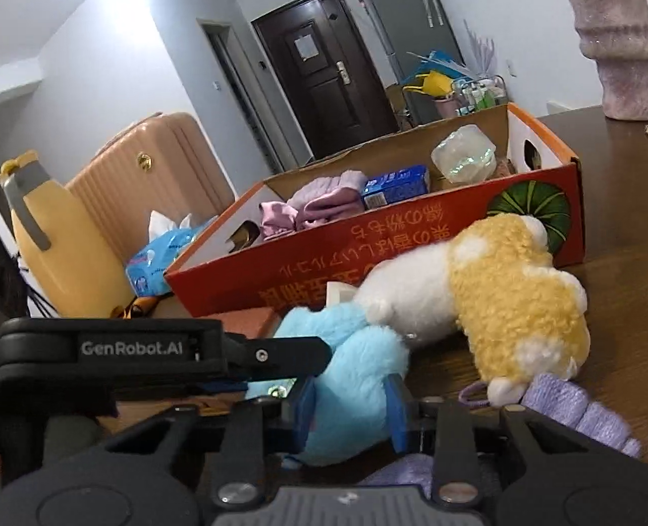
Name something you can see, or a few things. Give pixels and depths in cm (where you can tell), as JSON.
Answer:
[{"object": "purple knitted cloth", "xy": [581, 415], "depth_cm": 9.3}, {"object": "box", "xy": [399, 253]}]

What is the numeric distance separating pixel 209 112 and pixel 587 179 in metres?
2.943

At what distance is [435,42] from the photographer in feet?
7.948

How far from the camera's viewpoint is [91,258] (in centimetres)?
49.0

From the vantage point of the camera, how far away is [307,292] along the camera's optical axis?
0.268 metres

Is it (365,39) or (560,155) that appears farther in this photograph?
(365,39)

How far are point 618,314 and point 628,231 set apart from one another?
0.091m

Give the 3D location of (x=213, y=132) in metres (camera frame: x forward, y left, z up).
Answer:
(2.724, 0.865, 1.026)

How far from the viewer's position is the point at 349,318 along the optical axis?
183 mm

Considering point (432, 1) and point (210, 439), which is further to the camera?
point (432, 1)

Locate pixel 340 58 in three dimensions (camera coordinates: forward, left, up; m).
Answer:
(4.088, -0.165, 2.497)

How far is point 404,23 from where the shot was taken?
2389 mm

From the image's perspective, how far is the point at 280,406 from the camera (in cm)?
10.0

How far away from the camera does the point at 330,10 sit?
3788 mm

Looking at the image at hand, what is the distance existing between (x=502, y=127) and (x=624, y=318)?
0.912 ft

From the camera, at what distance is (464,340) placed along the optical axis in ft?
0.635

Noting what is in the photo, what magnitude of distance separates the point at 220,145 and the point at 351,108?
2.187 meters

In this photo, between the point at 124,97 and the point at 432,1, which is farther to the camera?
the point at 124,97
